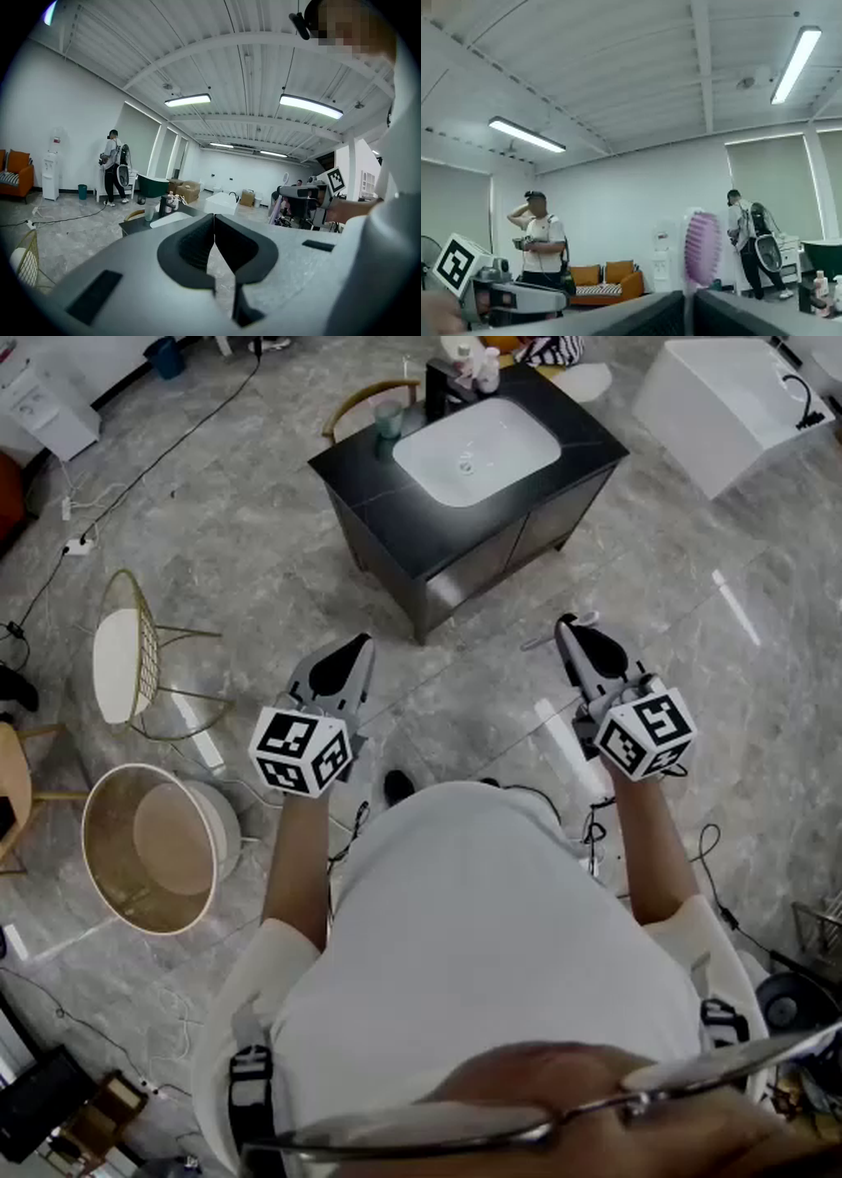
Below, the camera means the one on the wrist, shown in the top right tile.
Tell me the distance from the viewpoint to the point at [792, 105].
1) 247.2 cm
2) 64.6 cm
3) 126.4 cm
1)
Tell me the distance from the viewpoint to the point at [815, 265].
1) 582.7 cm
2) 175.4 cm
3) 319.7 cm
2)
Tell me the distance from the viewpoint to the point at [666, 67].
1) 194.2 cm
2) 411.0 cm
1)
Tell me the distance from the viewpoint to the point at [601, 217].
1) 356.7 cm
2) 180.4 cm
1)
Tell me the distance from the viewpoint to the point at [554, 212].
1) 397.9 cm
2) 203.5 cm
1)
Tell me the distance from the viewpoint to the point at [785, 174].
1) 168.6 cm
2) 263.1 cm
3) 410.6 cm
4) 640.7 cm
2)
